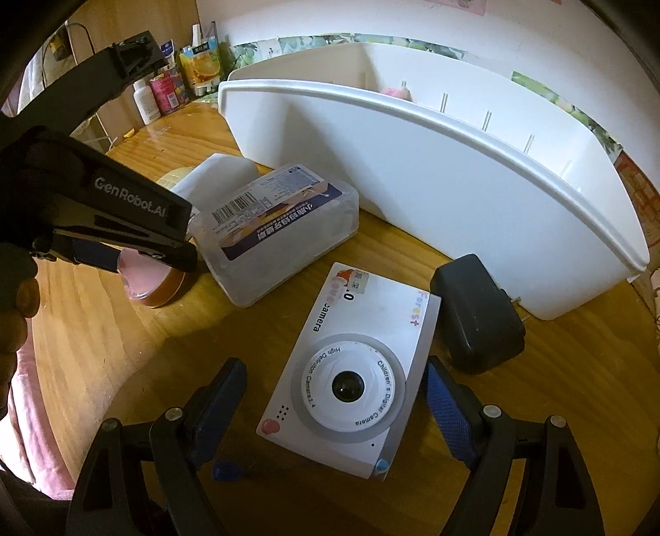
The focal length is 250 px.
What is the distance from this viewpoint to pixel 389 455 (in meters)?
0.082

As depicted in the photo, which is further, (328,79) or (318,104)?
(328,79)

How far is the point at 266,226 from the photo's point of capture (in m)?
0.120

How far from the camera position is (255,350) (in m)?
0.125

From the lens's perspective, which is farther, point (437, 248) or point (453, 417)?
point (437, 248)

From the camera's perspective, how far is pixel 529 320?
0.125m

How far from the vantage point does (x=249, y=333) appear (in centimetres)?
13.0

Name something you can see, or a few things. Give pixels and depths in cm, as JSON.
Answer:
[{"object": "large white organizer bin", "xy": [413, 173], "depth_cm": 11.2}, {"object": "black adapter", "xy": [474, 313], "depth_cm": 10.5}]

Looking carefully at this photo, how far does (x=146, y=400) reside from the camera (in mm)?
110

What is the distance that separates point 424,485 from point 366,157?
17.0cm

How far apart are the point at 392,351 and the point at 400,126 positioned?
0.098 meters

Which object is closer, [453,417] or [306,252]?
[453,417]

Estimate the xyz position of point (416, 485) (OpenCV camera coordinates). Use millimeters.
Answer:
(39, 92, 90)

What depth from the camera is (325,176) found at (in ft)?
0.452

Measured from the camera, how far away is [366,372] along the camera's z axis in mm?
95

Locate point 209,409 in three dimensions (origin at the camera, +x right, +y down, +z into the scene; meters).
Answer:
(-0.042, 0.040, 0.072)

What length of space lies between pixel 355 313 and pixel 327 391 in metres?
0.036

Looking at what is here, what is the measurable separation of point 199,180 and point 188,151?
148mm
